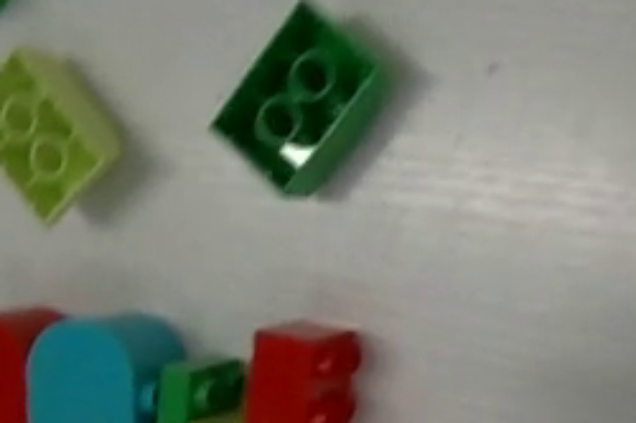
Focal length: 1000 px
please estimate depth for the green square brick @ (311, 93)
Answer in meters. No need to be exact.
approx. 0.29 meters
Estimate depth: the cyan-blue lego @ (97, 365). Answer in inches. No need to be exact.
approx. 12 inches
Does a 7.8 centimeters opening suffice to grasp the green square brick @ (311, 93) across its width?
yes
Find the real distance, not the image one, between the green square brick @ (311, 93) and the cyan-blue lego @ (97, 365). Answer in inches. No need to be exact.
approx. 4 inches
